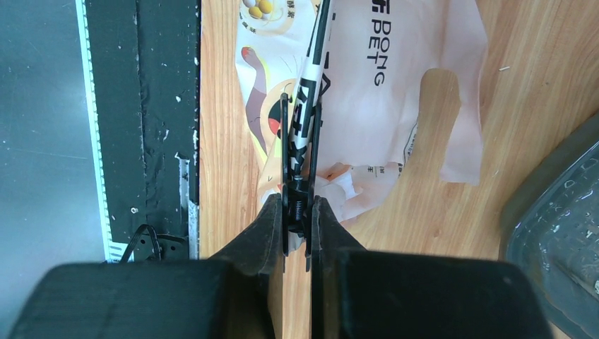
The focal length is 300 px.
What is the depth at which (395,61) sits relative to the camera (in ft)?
0.525

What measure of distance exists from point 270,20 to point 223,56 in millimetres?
144

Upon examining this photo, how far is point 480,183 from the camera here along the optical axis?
0.288 metres

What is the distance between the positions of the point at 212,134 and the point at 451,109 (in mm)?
234

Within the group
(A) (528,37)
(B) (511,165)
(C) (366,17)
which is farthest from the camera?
(B) (511,165)

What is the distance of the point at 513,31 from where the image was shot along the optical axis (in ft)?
0.807

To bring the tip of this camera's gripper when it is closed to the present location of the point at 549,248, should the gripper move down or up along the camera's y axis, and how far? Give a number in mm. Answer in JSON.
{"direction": "down", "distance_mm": 41}

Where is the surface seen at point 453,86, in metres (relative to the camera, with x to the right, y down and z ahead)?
(0.139, -0.072, 0.266)

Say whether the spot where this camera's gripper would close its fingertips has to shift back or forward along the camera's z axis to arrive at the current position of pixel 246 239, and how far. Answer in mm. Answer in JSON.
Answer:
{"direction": "back", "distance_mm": 57}

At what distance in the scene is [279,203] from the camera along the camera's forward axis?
13.3 centimetres

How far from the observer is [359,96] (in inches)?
6.25

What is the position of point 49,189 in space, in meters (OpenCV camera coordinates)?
(-0.311, 0.027, 0.378)

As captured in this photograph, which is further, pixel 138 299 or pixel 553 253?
pixel 553 253

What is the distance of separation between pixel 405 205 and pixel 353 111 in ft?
0.594

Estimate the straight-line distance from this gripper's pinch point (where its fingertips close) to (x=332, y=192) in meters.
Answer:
0.033

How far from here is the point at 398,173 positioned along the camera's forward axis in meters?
0.205

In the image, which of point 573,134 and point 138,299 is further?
point 573,134

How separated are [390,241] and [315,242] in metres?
0.258

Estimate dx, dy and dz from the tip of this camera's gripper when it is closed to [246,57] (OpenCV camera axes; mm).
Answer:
(-25, -86, 39)

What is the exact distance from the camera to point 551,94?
255 millimetres

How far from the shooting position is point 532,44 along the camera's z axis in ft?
0.808

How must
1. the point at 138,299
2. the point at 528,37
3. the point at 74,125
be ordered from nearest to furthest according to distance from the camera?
the point at 138,299 → the point at 528,37 → the point at 74,125

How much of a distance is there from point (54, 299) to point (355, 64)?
0.478 feet

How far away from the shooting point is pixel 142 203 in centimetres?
35.9

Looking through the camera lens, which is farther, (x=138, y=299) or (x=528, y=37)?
(x=528, y=37)

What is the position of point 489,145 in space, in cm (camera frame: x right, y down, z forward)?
(17.8, -2.1, 27.6)

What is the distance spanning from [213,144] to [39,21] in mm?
217
